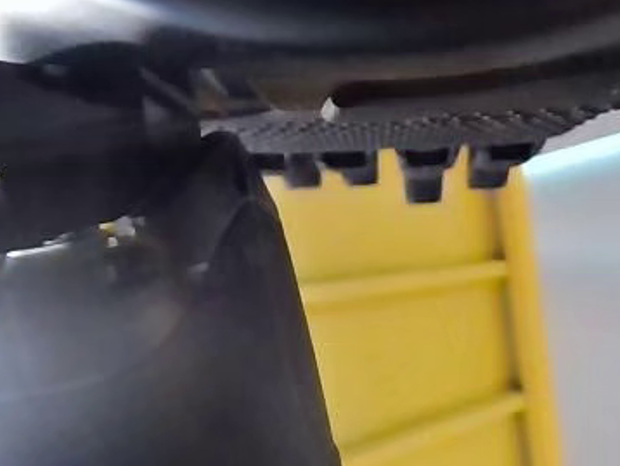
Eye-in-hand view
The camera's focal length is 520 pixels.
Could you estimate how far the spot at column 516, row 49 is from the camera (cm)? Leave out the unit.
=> 6
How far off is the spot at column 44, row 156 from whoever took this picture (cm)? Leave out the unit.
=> 7
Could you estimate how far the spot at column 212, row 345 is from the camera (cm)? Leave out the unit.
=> 6
